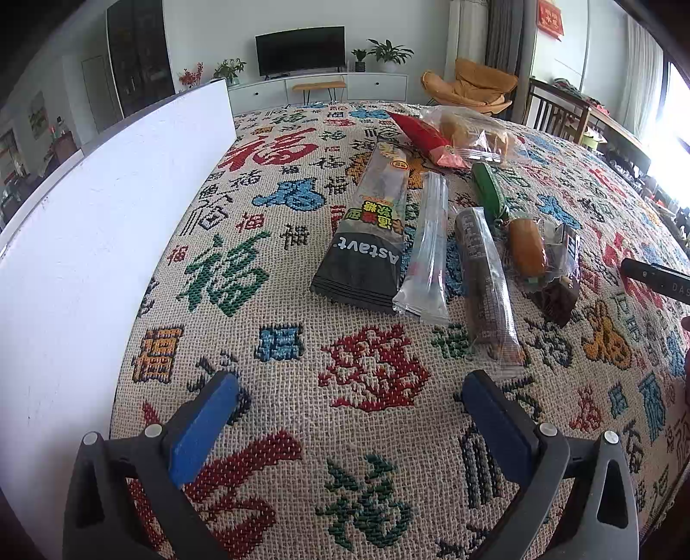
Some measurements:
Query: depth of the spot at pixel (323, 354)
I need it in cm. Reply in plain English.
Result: The z-distance from the camera to the spot at pixel (323, 354) is 12.2 centimeters.
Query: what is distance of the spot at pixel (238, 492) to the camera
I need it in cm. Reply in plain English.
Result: Relative to the camera, the spot at pixel (238, 492) sits at a depth of 8.1 centimeters.
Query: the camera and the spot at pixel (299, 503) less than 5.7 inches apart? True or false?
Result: True
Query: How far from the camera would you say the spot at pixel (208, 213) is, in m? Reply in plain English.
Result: Seen from the camera, the spot at pixel (208, 213) lies at a depth of 0.197 meters.
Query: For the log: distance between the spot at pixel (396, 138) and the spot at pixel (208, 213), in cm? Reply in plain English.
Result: The estimated distance from the spot at pixel (208, 213) to the spot at pixel (396, 138) is 23.8 centimeters.
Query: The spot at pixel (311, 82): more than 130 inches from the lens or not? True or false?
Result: False
